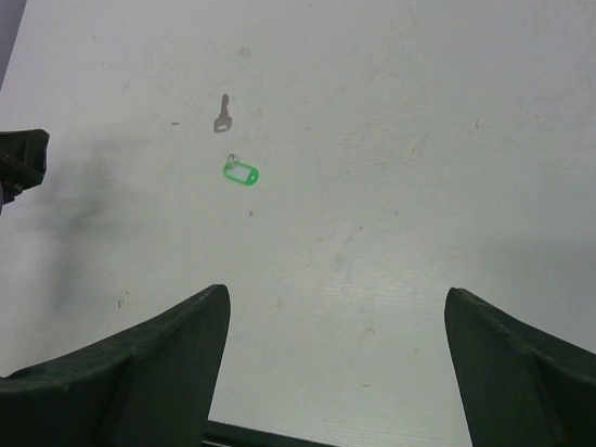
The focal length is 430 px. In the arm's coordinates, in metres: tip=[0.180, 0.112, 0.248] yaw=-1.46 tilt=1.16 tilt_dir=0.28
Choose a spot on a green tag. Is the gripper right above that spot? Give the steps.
Green tag: pixel (244, 174)
Where the gripper would land: (438, 333)
Error right in the image ~ -0.214 m
Error up in the image ~ 0.184 m
Image right, in the arm's axes = (cos(yaw), sin(yaw)) = (cos(-1.46), sin(-1.46)) = (0.111, -0.994)
Image up, in the arm's axes = (-sin(yaw), cos(yaw)) = (0.994, 0.111)
Move = error right * image right + error up * image up = -0.214 * (0.111, -0.994) + 0.184 * (0.994, 0.111) = (0.159, 0.233) m
Goal = tip + move = (0.180, 0.112) + (0.159, 0.233) = (0.339, 0.345) m
Length of the move = sqrt(0.159**2 + 0.233**2) = 0.282 m
Lined up (within 0.02 m)? 0.282 >= 0.02, so no
